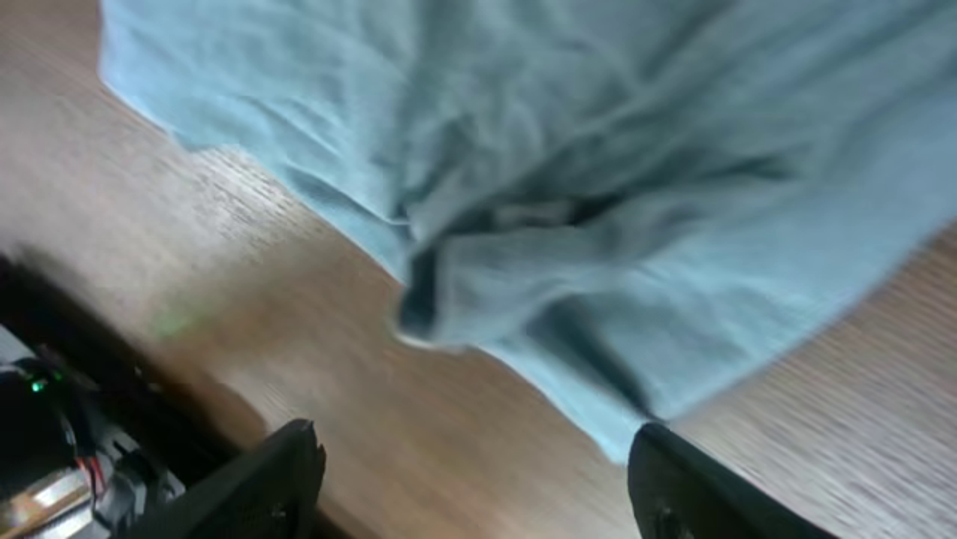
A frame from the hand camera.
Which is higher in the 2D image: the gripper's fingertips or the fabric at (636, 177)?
the fabric at (636, 177)
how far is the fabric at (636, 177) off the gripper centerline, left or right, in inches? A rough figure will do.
2 inches right
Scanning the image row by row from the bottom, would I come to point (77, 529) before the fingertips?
yes
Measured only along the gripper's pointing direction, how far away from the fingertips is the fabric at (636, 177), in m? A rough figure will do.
around 0.06 meters
